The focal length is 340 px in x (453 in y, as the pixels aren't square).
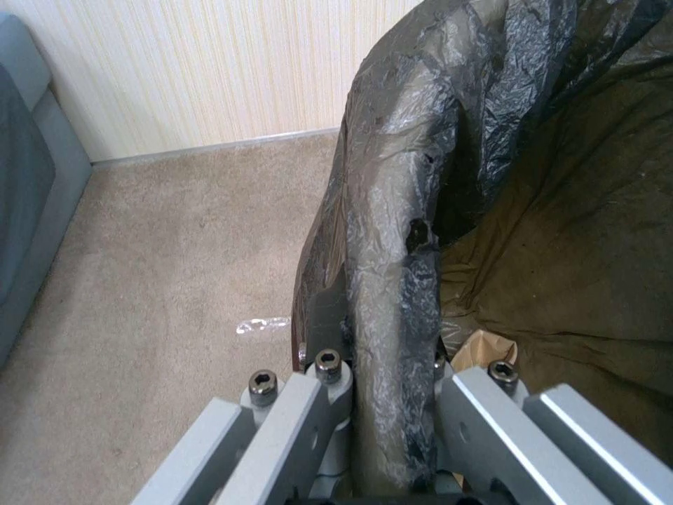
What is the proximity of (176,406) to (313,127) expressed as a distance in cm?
58.8

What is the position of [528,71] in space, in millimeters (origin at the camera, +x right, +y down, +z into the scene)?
(66, -47, 115)

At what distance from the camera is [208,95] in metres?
0.816

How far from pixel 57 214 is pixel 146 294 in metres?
0.272

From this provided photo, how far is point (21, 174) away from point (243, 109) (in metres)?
0.439

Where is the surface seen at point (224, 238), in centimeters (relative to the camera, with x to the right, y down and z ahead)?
(-24.3, -2.9, 76.4)

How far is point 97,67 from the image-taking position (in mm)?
748

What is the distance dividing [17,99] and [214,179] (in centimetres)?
37.0

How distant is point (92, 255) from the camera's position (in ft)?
2.470

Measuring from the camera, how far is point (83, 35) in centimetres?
70.6

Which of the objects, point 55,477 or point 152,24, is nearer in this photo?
point 55,477

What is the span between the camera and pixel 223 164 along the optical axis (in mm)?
892

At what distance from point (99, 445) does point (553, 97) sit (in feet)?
2.209

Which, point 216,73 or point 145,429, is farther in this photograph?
point 216,73

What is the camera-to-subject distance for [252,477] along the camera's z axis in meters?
0.071

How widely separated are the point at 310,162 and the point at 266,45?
22.7 cm

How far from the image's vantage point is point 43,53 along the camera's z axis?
0.720 meters

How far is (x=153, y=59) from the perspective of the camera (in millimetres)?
753

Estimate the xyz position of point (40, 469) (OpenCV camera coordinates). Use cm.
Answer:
(-45.1, 24.6, 52.8)

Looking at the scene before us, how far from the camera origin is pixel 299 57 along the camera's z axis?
0.780m

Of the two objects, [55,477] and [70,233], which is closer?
[55,477]
